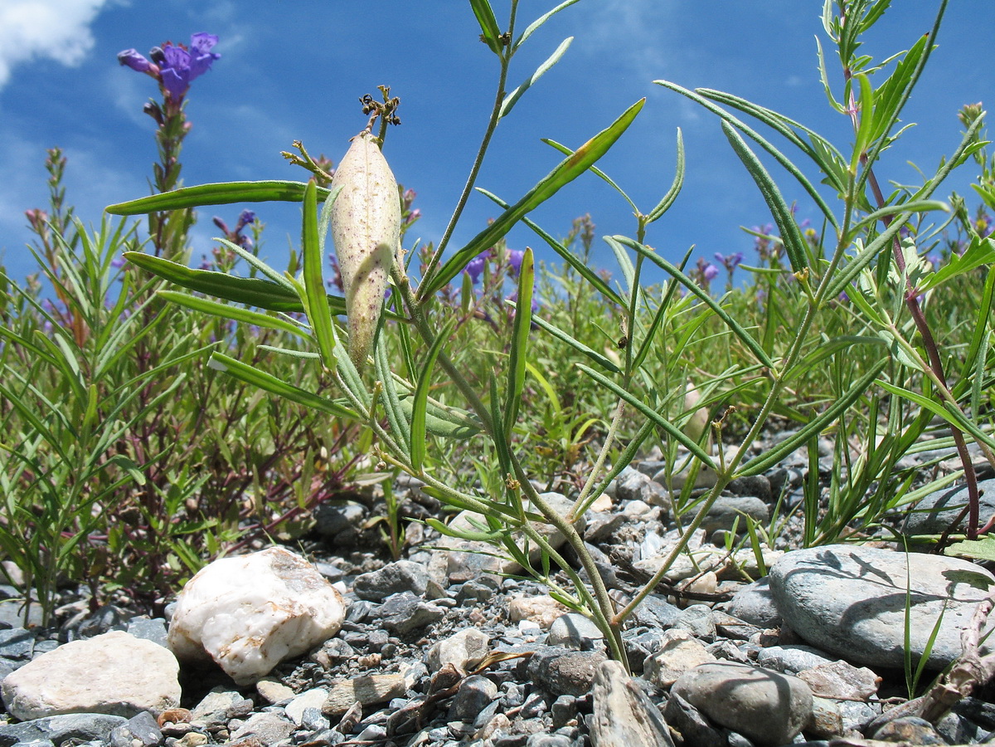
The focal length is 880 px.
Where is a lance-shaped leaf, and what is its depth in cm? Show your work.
Location: (229, 285)
Edges: (125, 258), (344, 312)
Size in the image = sqrt((344 - 125)**2 + (312 - 258)**2) = 226 px
Actual size ~ 5.5 cm
Depth = focal length * actual size / size in the image = 880 * 5.5 / 226 = 21.4 cm
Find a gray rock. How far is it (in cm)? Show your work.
Location: (564, 669)
Edges: (526, 669), (596, 671)
Size in the image = sqrt((596 - 526)**2 + (671 - 669)**2) = 70 px
Actual size ~ 2.0 cm
Depth = focal length * actual size / size in the image = 880 * 2.0 / 70 = 25.1 cm
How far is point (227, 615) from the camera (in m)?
0.34
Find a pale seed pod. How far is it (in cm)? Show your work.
Location: (365, 236)
Edges: (361, 368), (367, 133)
Size in the image = sqrt((367 - 361)**2 + (368 - 133)**2) = 235 px
Actual size ~ 5.1 cm
Depth = focal length * actual size / size in the image = 880 * 5.1 / 235 = 19.1 cm
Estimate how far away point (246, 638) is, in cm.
33.1
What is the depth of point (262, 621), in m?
0.33
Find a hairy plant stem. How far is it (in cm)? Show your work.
Location: (526, 485)
Edges: (391, 270), (627, 667)
Size in the image = sqrt((627 - 391)**2 + (667 - 270)**2) = 462 px
Actual size ~ 12.0 cm
Depth = focal length * actual size / size in the image = 880 * 12.0 / 462 = 22.9 cm
